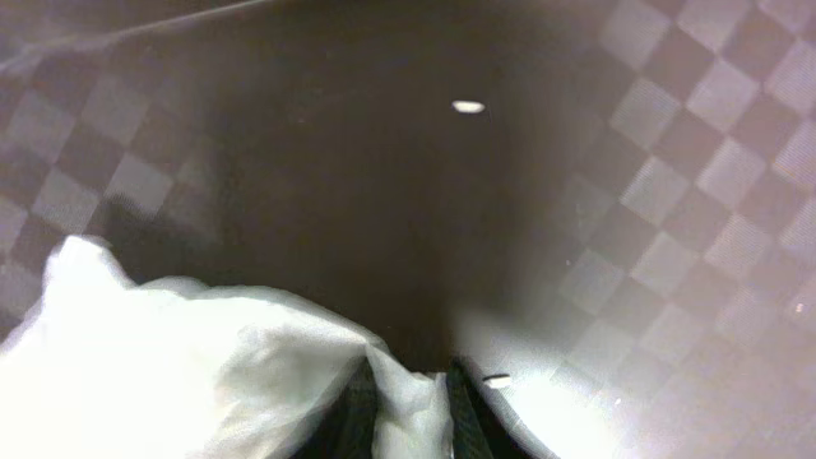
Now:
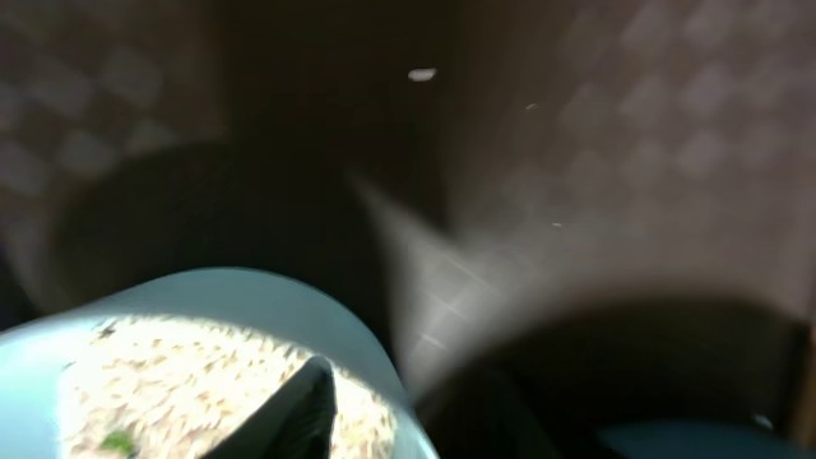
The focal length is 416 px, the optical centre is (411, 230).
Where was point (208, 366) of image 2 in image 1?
out of view
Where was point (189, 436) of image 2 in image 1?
out of view
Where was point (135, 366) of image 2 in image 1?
out of view
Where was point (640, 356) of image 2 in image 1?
out of view
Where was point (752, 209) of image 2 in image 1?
out of view
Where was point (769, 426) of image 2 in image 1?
out of view
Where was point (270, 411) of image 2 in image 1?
on the gripper
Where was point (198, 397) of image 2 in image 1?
out of view
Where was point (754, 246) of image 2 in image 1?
out of view
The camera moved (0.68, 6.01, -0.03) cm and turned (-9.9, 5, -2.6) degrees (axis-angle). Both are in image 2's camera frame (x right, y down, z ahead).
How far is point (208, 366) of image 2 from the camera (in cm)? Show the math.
Match in image 1: out of view, so can't triangulate
Depth ≈ 11.4 cm
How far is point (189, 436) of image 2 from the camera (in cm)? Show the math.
Match in image 1: out of view, so can't triangulate
Depth ≈ 11.8 cm
